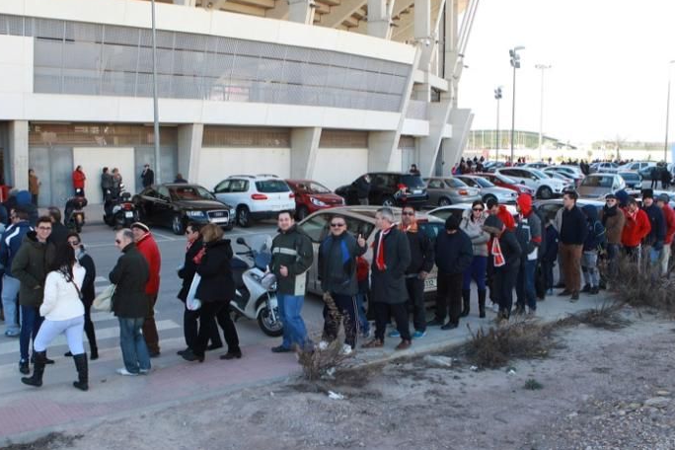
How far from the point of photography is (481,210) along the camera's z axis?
33.3ft

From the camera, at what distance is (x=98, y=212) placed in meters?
26.7

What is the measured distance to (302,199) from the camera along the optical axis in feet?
77.9

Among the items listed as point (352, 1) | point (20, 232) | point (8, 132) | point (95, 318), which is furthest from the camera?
point (352, 1)

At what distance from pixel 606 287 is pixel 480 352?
15.2 feet

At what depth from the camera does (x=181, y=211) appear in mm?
20274

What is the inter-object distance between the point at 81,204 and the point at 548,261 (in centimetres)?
1239

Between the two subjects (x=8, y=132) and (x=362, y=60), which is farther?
(x=362, y=60)

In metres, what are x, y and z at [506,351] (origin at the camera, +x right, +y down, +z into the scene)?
(2.01, 1.50, 8.22)

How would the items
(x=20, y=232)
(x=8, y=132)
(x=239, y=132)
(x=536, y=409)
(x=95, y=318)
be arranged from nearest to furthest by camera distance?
(x=536, y=409), (x=20, y=232), (x=95, y=318), (x=8, y=132), (x=239, y=132)

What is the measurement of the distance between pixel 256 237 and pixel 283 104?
79.8 feet

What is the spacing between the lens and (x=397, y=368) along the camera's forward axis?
7.89 metres

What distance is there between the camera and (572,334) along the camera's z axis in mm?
9509

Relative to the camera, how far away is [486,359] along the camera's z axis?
8.01 meters

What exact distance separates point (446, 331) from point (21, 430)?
5303mm

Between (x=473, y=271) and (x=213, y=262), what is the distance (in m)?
4.16

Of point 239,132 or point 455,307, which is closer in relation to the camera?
point 455,307

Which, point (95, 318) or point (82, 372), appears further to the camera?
point (95, 318)

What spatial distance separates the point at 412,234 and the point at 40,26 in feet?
72.3

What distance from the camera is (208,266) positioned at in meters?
7.45

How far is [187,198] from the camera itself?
2108 centimetres

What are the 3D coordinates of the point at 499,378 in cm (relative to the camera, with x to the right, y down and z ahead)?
(178, 168, 760)

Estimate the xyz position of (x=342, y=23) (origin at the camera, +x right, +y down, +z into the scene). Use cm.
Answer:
(43, -1549, 5412)
